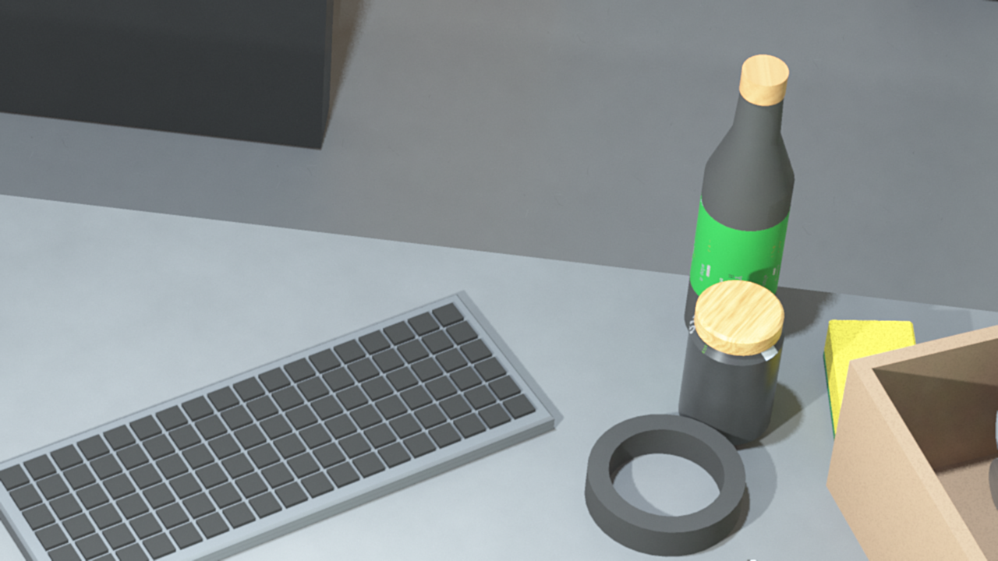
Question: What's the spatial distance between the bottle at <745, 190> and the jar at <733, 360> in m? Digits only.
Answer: 0.11

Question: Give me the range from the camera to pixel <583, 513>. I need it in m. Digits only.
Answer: 2.43

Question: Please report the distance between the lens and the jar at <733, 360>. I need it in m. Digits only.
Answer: 2.42

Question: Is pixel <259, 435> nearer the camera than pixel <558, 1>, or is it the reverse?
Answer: pixel <259, 435>

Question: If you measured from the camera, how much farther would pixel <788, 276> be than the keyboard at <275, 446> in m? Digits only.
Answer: 1.04

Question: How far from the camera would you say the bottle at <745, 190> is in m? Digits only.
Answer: 2.44

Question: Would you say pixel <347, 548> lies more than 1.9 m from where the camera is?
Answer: Yes.

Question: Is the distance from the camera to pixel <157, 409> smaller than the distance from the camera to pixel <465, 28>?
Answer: Yes.

